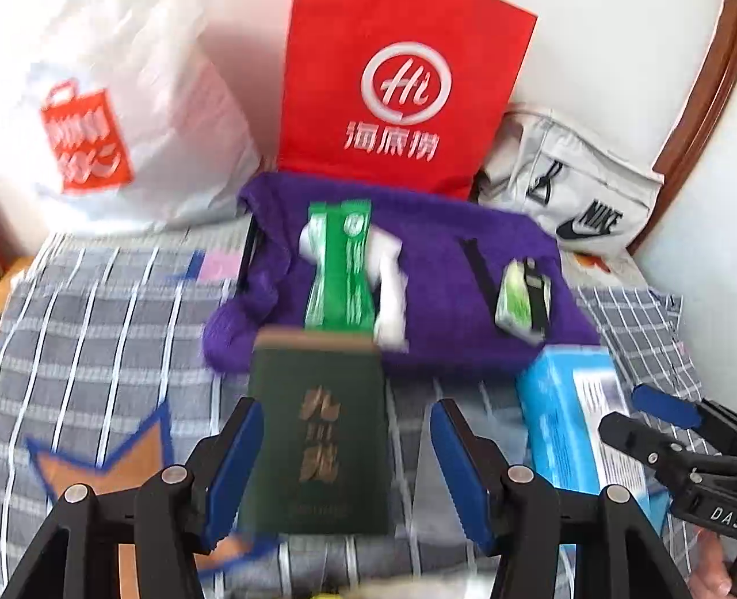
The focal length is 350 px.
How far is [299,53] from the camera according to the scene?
0.252 meters

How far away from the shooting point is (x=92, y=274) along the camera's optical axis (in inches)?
9.99

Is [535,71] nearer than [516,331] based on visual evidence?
No

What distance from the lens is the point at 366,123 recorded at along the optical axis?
31.7 centimetres

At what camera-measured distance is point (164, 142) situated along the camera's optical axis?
21.5cm

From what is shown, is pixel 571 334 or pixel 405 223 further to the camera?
pixel 405 223

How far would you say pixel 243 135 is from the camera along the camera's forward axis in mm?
301

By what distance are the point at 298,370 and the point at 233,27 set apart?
37.9 centimetres

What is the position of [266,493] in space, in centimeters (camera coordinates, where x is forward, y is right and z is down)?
(14.6, -4.8, 9.3)

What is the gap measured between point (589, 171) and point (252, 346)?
44.0 centimetres

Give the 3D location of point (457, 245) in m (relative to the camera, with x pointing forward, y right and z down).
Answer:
(0.388, 0.100, -0.060)

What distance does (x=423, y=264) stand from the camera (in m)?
0.354

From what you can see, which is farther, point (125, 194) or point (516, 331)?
point (516, 331)

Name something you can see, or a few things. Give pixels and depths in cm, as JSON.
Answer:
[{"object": "dark green box", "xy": [318, 433], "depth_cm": 17.1}, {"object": "purple towel", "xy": [427, 255], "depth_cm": 36.4}, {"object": "green packet", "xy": [342, 273], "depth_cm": 28.2}, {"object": "red paper bag", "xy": [399, 76], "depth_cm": 27.9}, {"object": "white plastic bag", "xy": [122, 106], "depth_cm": 17.5}, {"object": "crumpled white tissue", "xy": [389, 294], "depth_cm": 27.8}]

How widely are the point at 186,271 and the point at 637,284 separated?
2.168 feet

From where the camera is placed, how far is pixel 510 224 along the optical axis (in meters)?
0.405

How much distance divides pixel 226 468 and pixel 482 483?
0.206ft

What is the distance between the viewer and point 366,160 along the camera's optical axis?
13.80 inches
